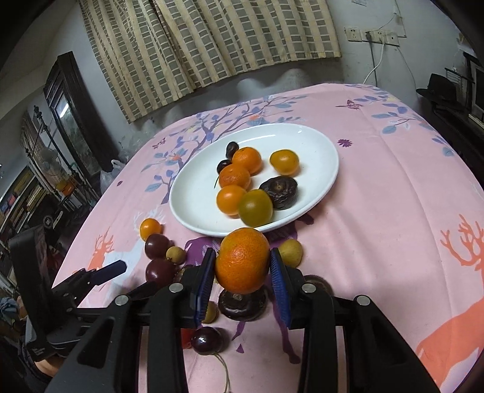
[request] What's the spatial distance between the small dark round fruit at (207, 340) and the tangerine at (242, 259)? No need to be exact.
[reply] 0.09 meters
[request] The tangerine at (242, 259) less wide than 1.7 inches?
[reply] yes
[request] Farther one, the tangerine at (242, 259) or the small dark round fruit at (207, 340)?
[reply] the small dark round fruit
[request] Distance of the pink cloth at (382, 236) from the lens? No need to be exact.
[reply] 0.15 meters
